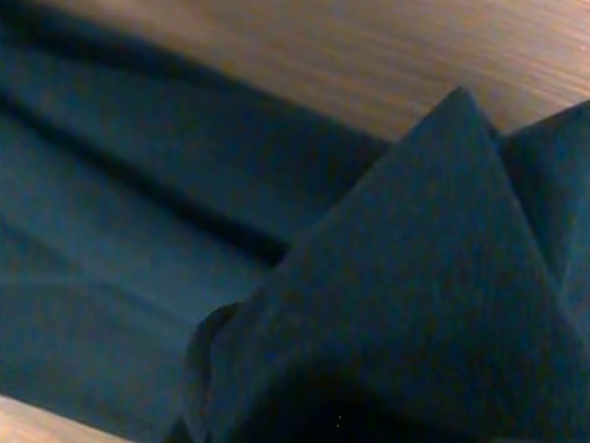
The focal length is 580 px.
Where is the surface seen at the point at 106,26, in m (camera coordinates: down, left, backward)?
(-0.087, 0.084, -0.250)

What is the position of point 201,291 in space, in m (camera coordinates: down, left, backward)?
(0.029, 0.039, -0.239)

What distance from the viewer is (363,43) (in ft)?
0.809

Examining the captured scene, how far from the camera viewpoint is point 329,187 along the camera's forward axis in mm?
239

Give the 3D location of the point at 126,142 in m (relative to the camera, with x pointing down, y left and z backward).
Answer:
(-0.033, 0.071, -0.239)

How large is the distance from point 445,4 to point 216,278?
147mm

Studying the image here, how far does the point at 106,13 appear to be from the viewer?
0.820 feet

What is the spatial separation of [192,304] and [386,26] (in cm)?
14.0

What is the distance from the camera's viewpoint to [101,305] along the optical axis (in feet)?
0.802

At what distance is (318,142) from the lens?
242 millimetres

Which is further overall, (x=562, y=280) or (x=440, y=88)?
(x=440, y=88)

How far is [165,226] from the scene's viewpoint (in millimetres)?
241

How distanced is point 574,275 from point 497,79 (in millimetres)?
82

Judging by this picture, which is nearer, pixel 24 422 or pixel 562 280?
pixel 562 280

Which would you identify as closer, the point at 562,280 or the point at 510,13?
the point at 562,280

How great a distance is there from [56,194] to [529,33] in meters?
0.205

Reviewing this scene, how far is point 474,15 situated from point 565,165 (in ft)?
0.232

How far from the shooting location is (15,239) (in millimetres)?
242

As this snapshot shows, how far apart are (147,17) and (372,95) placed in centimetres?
10.3

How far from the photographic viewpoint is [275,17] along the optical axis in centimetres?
24.8

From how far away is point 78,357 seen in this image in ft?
0.797
